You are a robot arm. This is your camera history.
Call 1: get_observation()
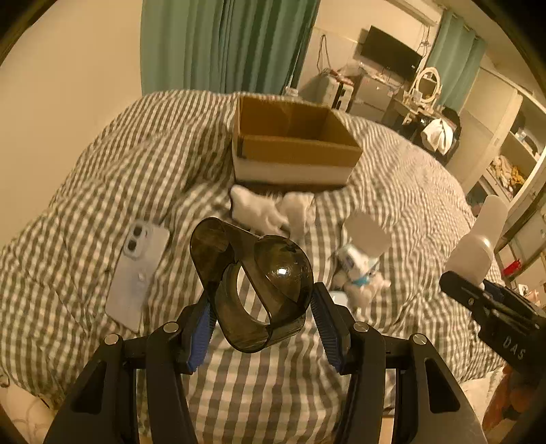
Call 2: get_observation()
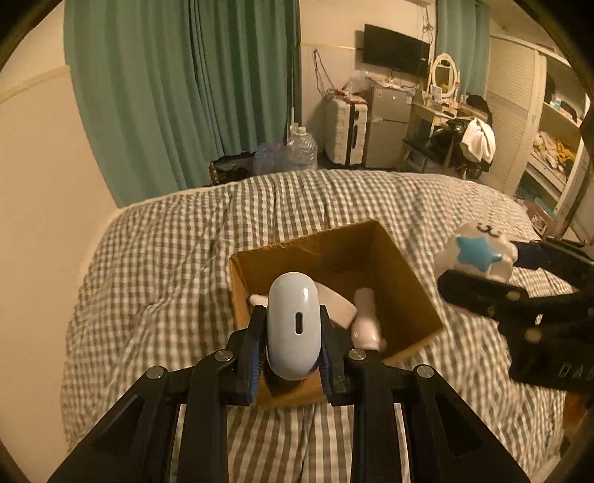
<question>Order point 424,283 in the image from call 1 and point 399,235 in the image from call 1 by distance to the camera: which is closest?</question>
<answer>Point 424,283 in the image from call 1, it seems.</answer>
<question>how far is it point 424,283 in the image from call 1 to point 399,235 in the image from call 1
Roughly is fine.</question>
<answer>~101 millimeters</answer>
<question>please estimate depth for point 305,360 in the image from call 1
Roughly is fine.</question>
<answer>204 millimeters from the camera.</answer>
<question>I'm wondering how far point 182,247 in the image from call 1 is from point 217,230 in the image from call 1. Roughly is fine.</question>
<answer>~144 millimeters</answer>
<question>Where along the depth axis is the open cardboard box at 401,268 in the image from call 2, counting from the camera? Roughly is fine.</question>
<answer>Approximately 272 millimeters.</answer>
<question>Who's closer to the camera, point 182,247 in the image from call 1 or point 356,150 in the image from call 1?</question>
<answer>Point 182,247 in the image from call 1 is in front.</answer>
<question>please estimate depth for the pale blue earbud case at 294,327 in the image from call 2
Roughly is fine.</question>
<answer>Roughly 92 millimeters from the viewpoint.</answer>
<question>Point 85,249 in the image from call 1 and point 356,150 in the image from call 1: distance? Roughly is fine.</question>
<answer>I get 418 millimeters.</answer>
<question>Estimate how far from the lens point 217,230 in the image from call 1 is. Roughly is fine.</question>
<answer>Depth: 115 millimeters.</answer>
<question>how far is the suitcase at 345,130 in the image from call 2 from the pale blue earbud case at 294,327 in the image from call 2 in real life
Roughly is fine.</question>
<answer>That's roughly 1925 millimeters.</answer>
